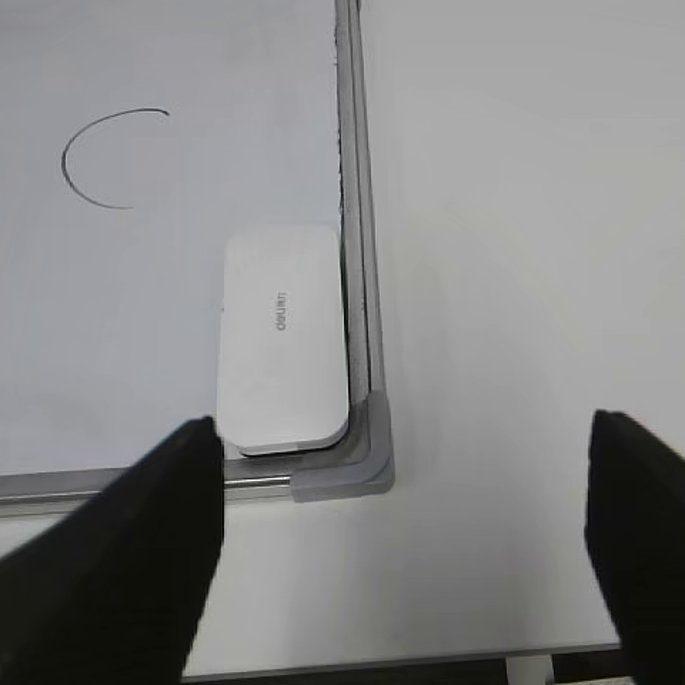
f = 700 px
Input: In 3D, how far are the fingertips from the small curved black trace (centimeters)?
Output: 42.9 centimetres
